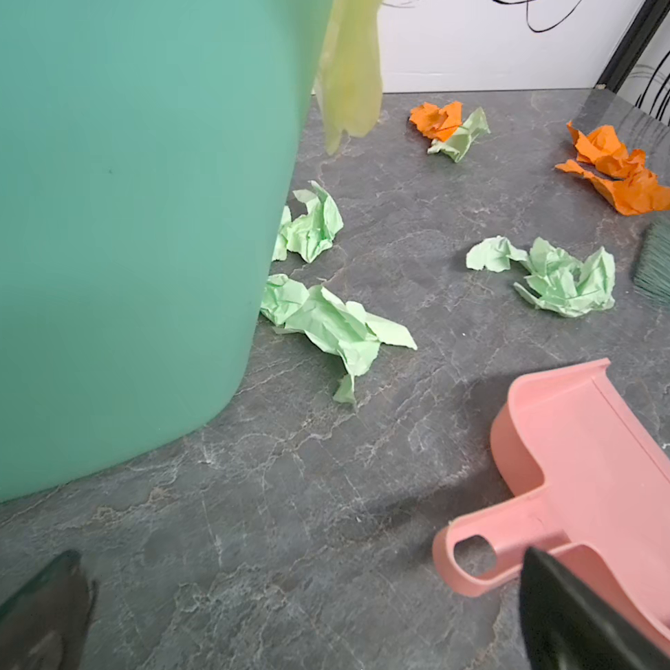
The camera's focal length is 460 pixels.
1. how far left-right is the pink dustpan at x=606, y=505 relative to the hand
171 mm to the right
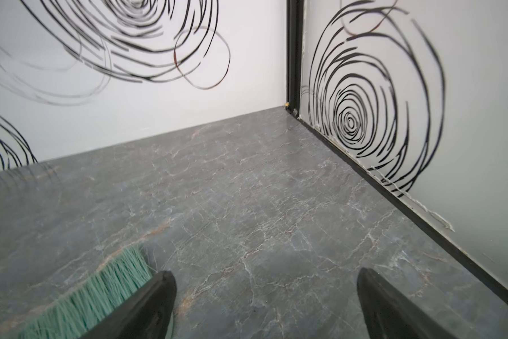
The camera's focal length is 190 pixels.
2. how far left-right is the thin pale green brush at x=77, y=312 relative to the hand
173 mm to the left
